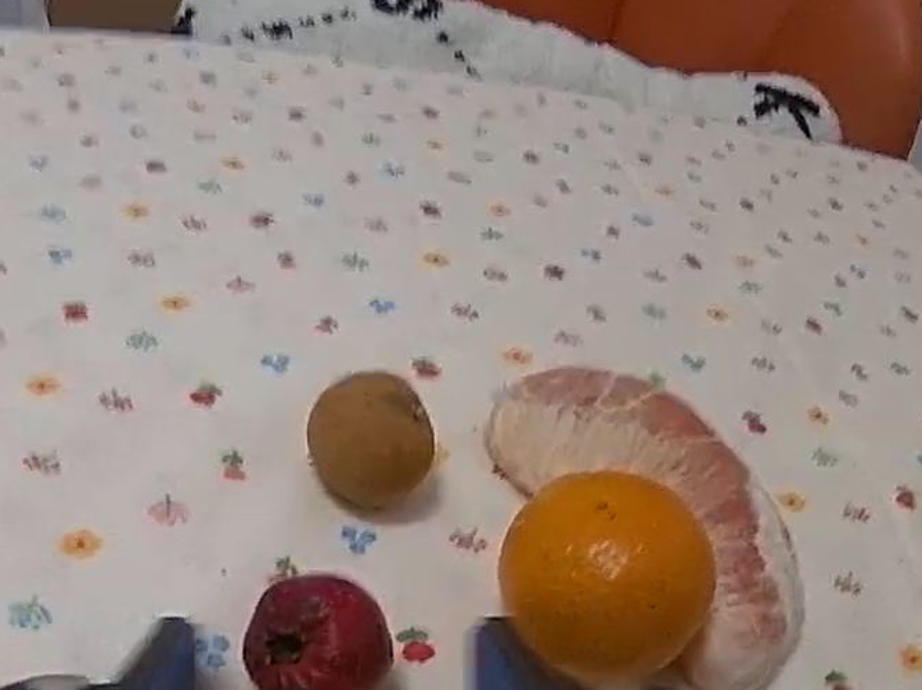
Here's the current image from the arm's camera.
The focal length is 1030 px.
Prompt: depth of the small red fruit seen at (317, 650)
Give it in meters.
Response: Approximately 0.158 metres.

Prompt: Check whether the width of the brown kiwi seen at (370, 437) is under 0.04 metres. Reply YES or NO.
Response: YES

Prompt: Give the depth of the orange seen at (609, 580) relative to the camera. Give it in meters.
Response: That's 0.167 metres.

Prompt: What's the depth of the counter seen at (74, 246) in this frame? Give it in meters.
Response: Around 0.276 metres.

